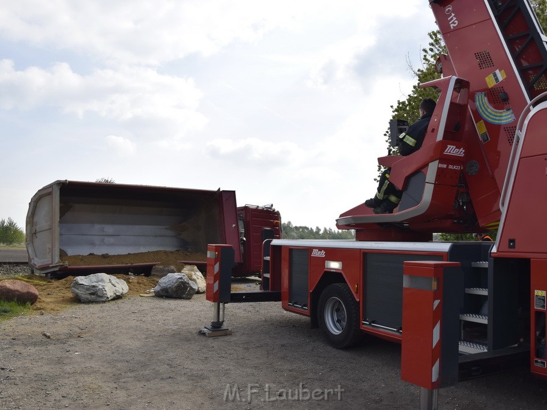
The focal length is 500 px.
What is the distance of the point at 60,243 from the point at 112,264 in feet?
5.12

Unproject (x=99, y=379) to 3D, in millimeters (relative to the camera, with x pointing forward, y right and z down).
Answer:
(4921, -1692, 1699)

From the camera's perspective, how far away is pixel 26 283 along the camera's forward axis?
9.20 metres

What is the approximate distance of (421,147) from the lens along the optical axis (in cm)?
558

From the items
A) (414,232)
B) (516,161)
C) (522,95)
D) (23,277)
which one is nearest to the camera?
(516,161)

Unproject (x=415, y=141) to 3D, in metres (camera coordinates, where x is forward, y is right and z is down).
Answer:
(5.66, 1.61, -0.71)

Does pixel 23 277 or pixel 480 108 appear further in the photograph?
pixel 23 277

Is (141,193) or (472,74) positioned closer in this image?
(472,74)

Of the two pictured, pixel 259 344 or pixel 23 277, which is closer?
pixel 259 344

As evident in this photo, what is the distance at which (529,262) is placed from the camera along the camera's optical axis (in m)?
4.15

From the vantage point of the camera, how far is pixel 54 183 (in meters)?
11.0

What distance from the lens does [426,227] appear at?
5.81 m

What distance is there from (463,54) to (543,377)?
3.68 meters

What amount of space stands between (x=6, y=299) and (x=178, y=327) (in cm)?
335

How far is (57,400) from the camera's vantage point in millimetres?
4342

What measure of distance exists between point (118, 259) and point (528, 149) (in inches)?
399

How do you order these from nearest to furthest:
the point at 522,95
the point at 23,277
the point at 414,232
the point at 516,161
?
the point at 516,161
the point at 522,95
the point at 414,232
the point at 23,277

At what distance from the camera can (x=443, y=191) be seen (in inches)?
213

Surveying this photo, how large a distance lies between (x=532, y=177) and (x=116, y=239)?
35.6ft

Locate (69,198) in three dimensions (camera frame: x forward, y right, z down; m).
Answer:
(12.37, -4.98, -0.15)

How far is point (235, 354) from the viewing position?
5.93m

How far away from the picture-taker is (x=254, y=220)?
45.7 ft

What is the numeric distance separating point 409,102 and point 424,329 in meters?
14.0
